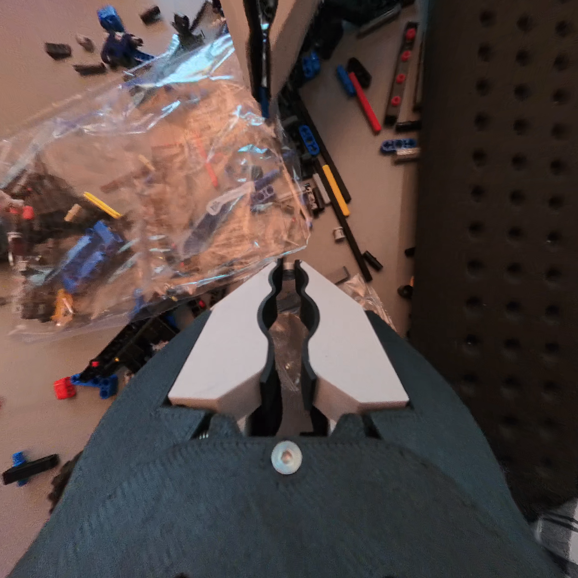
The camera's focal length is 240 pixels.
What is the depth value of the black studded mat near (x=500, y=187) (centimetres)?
14.5
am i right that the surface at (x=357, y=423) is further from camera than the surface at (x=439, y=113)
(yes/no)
No.
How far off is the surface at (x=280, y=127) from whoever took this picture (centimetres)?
17.0
